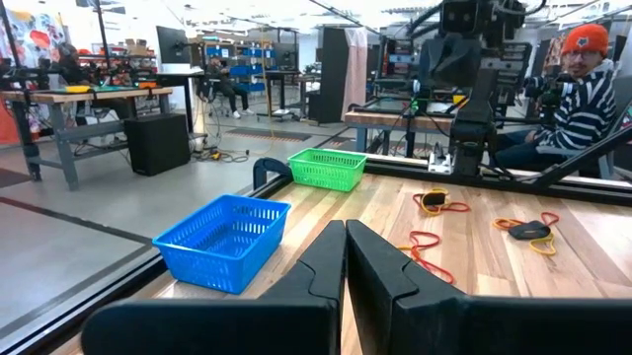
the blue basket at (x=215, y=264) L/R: left
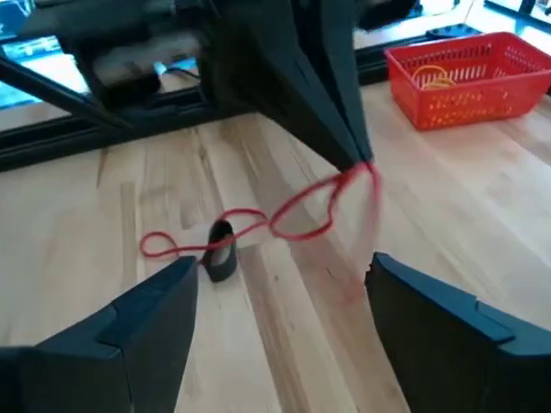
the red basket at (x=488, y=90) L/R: right
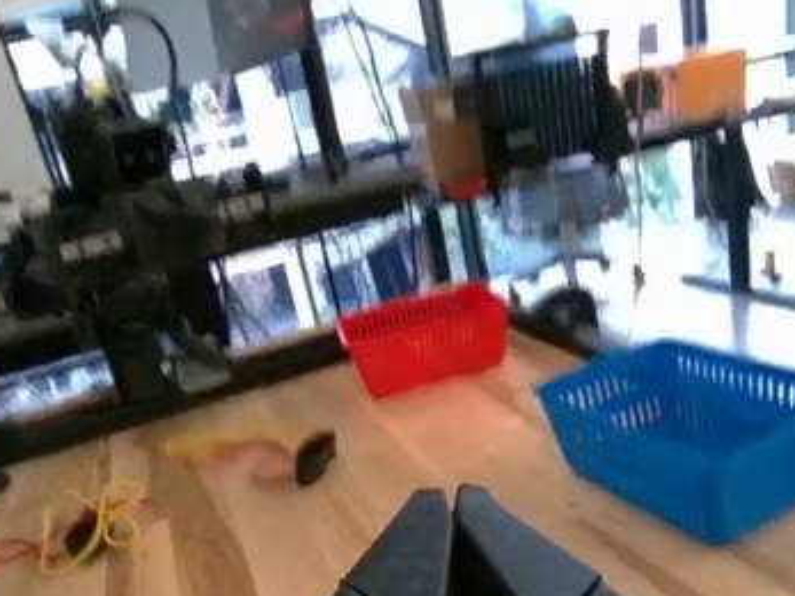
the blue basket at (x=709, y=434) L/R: right
